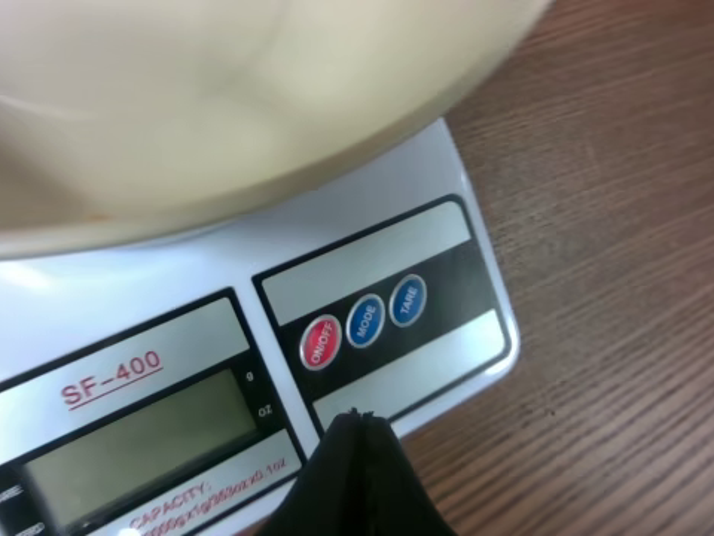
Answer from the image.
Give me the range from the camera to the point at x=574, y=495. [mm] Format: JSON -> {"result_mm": 175}
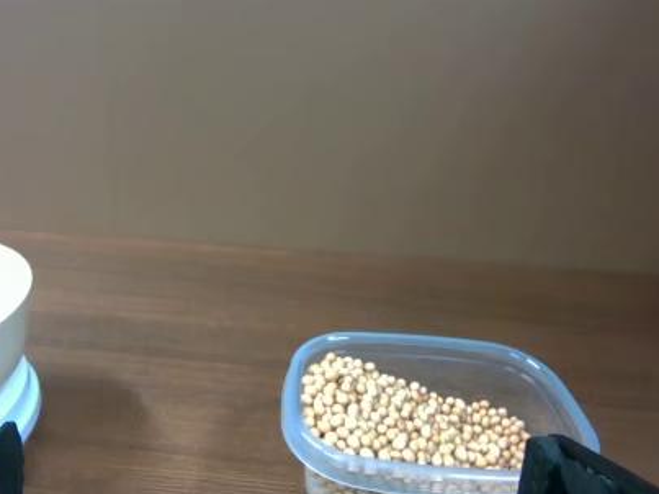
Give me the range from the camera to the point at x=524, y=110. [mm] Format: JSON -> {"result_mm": 582}
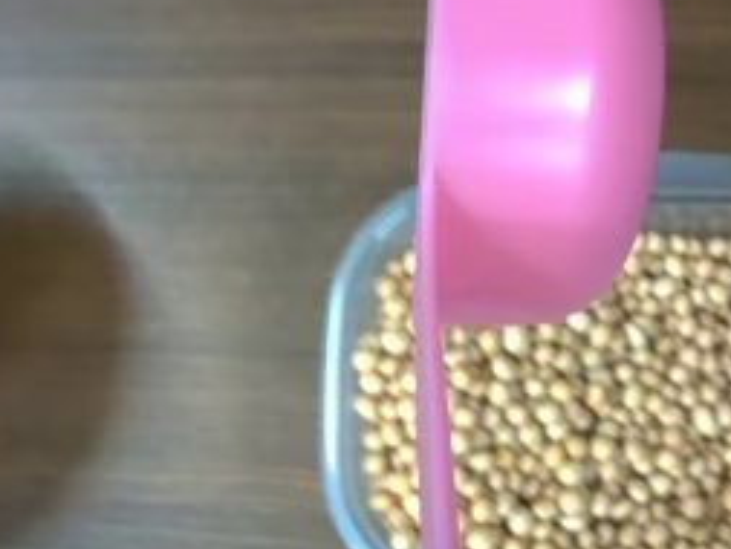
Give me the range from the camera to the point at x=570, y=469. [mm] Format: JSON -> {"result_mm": 245}
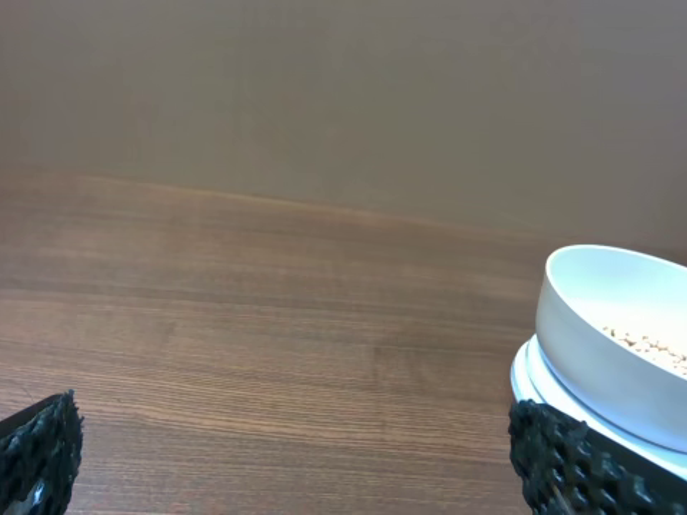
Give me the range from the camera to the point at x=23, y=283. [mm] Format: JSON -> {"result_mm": 369}
